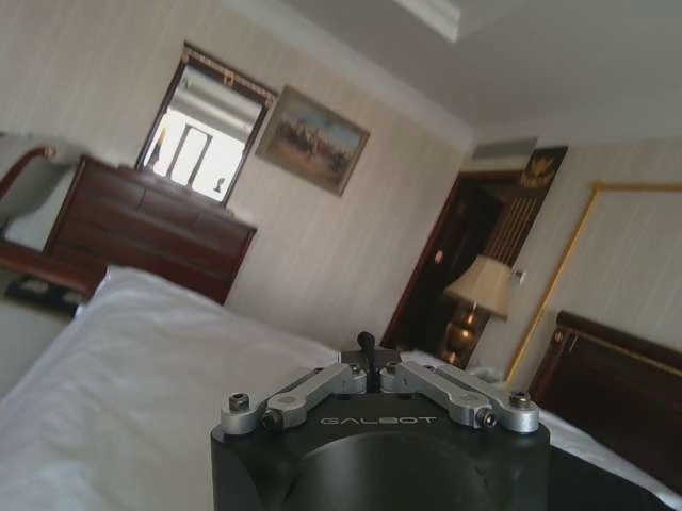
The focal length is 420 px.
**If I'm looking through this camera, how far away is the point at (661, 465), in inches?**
66.0 in

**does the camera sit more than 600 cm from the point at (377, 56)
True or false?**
False

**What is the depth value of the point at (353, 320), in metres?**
3.866 m

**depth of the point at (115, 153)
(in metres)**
3.016 m

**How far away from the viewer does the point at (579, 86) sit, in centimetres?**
261.5 cm

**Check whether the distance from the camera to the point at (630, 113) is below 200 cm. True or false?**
False

